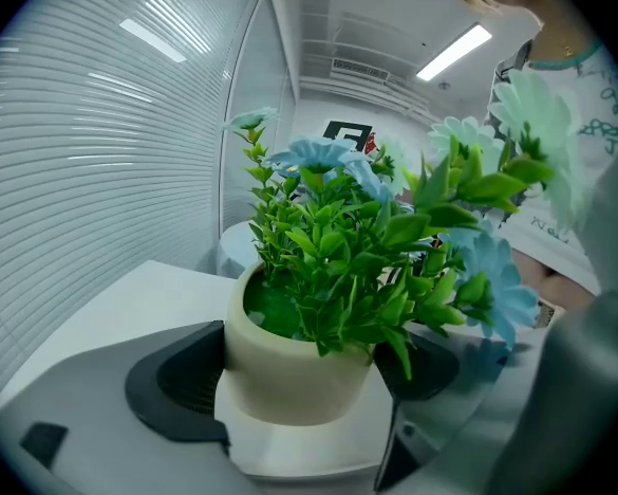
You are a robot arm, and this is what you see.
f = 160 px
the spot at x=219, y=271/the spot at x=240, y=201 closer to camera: The spot at x=219, y=271.
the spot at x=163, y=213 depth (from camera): 0.431 metres.
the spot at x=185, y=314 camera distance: 0.230 metres.
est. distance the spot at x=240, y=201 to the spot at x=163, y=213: 0.671 metres.
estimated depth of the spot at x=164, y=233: 0.453 metres.
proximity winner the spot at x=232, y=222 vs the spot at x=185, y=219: The spot at x=185, y=219.
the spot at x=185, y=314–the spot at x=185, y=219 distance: 0.504 metres.
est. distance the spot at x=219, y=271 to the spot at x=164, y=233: 0.258 metres.
